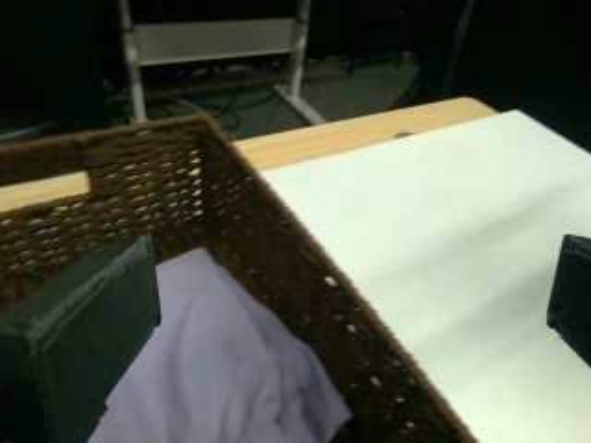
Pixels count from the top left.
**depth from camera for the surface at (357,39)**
2438 mm

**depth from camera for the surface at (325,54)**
2410 mm

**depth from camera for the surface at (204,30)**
1609 mm

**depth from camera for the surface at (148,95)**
1860 mm

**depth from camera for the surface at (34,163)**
274 mm

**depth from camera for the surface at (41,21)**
1217 mm

